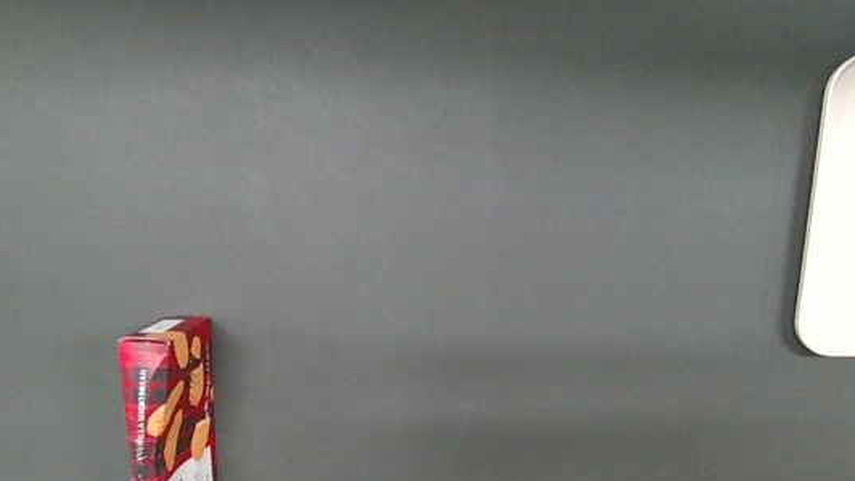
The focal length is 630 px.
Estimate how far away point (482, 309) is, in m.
0.543
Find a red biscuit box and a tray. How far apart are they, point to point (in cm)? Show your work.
Red biscuit box: pixel (171, 443), depth ≈ 47.1 cm
Tray: pixel (852, 209), depth ≈ 53.3 cm
Difference across the image ≈ 59.5 cm
Depth difference = 53.3 - 47.1 = 6.2 cm
Distance = √(difference across the image² + depth difference²) = √(59.5² + 6.2²) = 59.8 cm
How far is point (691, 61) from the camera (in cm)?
51.2
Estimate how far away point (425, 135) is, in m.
0.519
